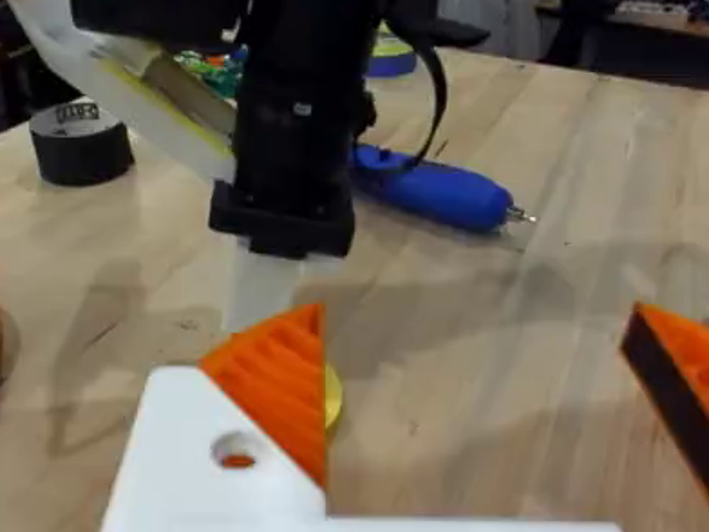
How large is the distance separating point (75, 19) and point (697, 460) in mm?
259

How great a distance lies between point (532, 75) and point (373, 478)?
0.705 metres

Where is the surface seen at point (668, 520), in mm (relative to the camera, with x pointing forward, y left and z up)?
(337, -158, -128)

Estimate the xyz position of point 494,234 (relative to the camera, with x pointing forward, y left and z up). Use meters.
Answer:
(0.559, -0.117, 0.026)

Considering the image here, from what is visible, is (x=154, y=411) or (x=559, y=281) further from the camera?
(x=559, y=281)

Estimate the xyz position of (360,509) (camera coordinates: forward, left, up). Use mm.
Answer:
(330, -3, -123)

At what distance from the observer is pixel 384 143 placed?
0.701 meters

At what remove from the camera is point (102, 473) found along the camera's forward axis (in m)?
0.338

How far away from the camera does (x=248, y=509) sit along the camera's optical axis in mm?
120

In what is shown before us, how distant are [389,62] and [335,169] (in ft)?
2.029

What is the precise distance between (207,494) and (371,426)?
0.262 meters

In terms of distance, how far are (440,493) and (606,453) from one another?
3.96 inches

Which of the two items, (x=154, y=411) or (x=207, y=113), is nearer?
(x=154, y=411)

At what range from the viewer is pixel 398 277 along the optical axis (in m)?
0.500

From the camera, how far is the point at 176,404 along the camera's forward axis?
142mm

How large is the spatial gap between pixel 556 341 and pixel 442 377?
0.090 m

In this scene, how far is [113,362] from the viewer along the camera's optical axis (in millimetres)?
407

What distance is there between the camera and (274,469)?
0.129m

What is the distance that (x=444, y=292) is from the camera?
0.487m

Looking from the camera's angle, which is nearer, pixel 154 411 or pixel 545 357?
pixel 154 411

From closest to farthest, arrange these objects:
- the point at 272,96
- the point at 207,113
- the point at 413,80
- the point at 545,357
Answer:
the point at 272,96, the point at 207,113, the point at 545,357, the point at 413,80

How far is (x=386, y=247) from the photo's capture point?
53.5 cm

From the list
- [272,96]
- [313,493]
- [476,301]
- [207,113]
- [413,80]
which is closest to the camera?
[313,493]
